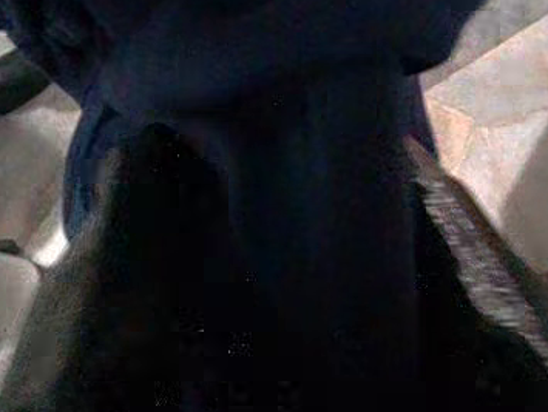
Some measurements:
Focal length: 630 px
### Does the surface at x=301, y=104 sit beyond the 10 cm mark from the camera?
Nope.

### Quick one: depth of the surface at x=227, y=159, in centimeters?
Approx. 7 cm.

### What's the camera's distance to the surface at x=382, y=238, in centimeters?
Approx. 7 cm.

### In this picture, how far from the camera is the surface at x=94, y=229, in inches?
Approx. 3 in.

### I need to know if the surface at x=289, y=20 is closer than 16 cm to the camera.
Yep.

